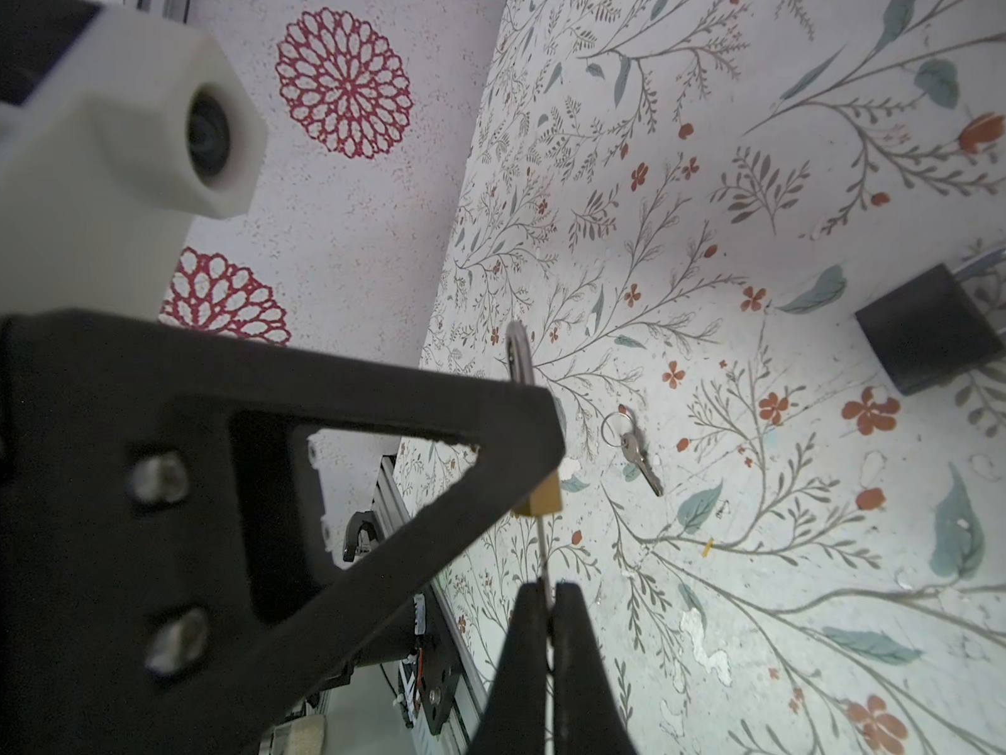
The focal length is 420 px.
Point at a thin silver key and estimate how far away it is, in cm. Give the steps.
Position in the image: (633, 454)
Endpoints: (623, 433), (655, 494)
Apparent span = √((655 - 623)² + (494 - 433)²) = 69 px
Real span ≈ 3.7 cm
Depth = focal length × real span / apparent span = 420 × 3.7 / 69 = 22.5 cm
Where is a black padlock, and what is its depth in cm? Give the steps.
Position in the image: (930, 336)
Endpoints: (956, 269), (1003, 356)
Apparent span = √((1003 - 956)² + (356 - 269)²) = 99 px
Real span ≈ 3.0 cm
Depth = focal length × real span / apparent span = 420 × 3.0 / 99 = 12.7 cm
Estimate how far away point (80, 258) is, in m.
0.088
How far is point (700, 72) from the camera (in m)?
0.256
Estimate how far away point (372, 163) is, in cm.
61.9
